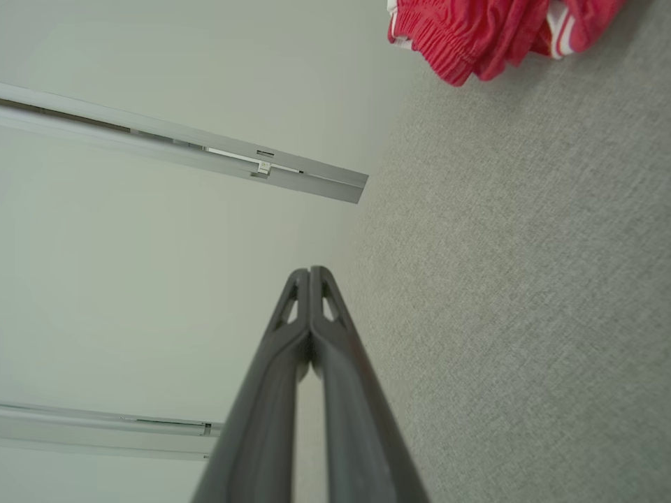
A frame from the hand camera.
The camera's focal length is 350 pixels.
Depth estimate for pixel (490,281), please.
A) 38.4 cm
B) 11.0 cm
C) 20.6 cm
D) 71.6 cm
C) 20.6 cm

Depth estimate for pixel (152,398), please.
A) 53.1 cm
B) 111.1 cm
B) 111.1 cm

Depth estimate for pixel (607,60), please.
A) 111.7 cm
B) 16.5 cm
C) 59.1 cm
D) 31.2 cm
B) 16.5 cm

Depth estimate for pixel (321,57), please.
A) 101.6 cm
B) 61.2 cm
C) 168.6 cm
B) 61.2 cm

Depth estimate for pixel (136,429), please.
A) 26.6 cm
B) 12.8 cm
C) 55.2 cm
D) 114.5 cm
D) 114.5 cm

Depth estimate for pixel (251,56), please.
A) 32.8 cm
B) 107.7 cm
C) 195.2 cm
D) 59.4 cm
D) 59.4 cm

